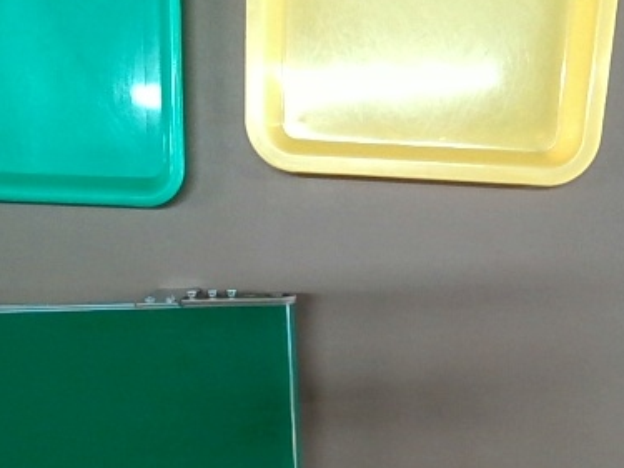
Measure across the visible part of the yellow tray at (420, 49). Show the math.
True size ≈ 26.4 cm
Edges: (247, 54), (609, 54)
Size in pixels = 609 - 247 = 362 px
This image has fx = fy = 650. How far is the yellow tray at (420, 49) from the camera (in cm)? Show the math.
Distance from the camera = focal length · true size / size in pixels = 650 · 26.4 / 362 = 47.4 cm
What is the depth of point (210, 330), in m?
0.468
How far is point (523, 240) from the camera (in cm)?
52.3
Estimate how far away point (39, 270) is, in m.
0.526
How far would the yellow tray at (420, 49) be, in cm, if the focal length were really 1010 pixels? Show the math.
Distance from the camera = focal length · true size / size in pixels = 1010 · 26.4 / 362 = 73.7 cm
